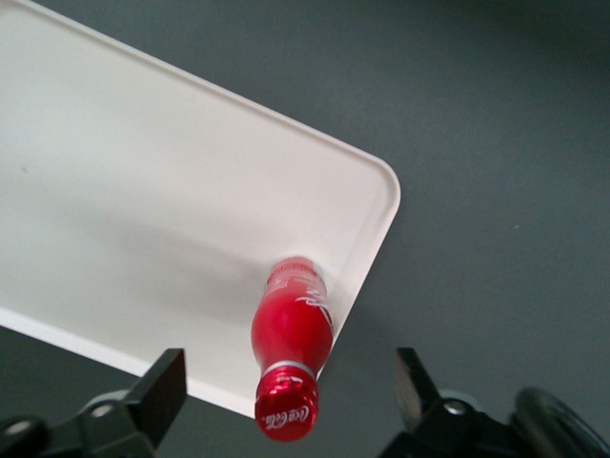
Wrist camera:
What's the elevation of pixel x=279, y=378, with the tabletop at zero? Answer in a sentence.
Its height is 16.0 centimeters.
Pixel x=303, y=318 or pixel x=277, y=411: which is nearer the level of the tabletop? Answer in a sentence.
Pixel x=303, y=318 is lower.
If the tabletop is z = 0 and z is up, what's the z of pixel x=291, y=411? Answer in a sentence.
Its height is 16.6 centimeters.
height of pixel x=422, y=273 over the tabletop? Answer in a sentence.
It's 0.0 centimeters up.
